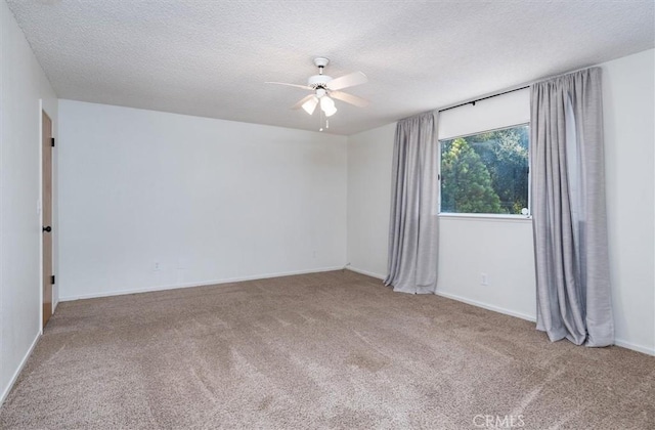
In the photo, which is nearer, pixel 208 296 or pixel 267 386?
pixel 267 386

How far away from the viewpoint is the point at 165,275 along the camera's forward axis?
477cm

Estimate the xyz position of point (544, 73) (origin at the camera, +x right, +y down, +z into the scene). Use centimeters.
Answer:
(199, -130, 318)

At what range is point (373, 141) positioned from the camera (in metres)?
5.67

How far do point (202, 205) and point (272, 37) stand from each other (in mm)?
3053

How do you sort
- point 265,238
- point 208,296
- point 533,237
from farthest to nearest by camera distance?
1. point 265,238
2. point 208,296
3. point 533,237

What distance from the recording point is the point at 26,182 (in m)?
2.60

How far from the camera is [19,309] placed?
244cm

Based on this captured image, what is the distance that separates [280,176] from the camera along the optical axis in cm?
562

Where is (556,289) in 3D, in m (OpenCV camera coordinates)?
(2.11, 0.68, 3.21)

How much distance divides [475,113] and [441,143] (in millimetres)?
623

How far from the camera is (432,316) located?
12.0 feet

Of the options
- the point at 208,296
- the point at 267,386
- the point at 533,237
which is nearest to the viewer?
the point at 267,386

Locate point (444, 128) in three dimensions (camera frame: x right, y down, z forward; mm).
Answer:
(1501, -1108, 4453)

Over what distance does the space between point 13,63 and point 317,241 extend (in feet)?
14.5

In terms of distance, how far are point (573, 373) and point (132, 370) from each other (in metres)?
3.11

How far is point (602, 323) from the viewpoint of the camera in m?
2.87

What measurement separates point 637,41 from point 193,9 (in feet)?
10.4

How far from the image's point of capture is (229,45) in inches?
105

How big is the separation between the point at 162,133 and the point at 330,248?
3.19 meters

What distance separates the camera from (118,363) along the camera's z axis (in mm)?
2559

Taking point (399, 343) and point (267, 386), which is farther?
point (399, 343)

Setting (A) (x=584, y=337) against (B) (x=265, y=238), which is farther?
(B) (x=265, y=238)
